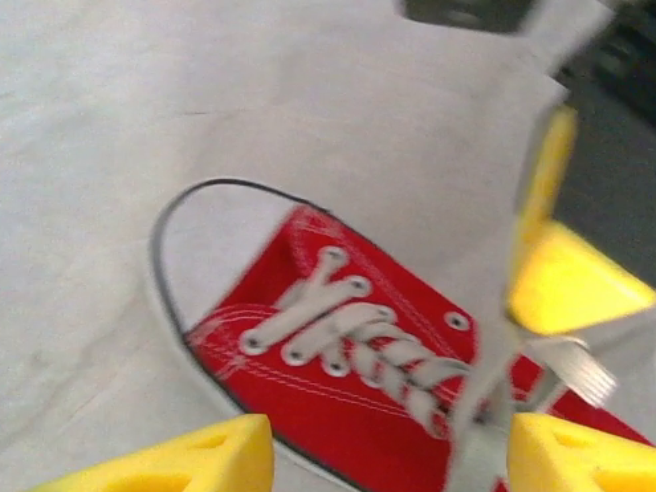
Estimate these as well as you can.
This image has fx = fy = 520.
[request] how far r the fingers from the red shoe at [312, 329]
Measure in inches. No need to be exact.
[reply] The gap is 4 in.
